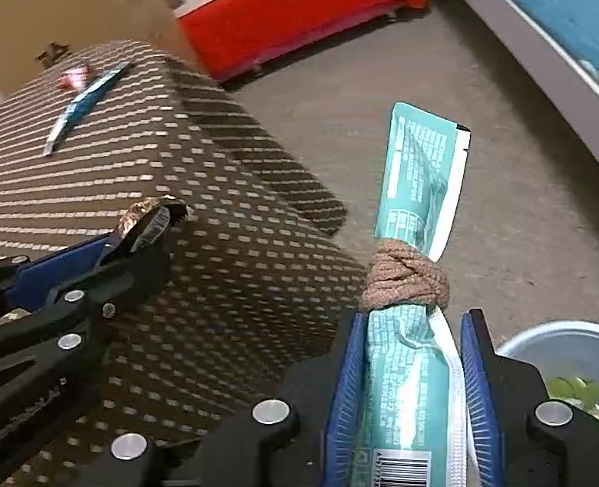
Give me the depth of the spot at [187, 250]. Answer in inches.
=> 10.6 in
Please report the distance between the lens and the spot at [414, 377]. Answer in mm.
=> 110 mm
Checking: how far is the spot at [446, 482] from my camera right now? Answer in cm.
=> 9.7 cm
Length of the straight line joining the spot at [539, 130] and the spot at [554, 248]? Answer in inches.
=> 13.2 in
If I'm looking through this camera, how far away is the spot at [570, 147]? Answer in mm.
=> 936 mm
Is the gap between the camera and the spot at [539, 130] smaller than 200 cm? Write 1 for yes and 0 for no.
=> 1
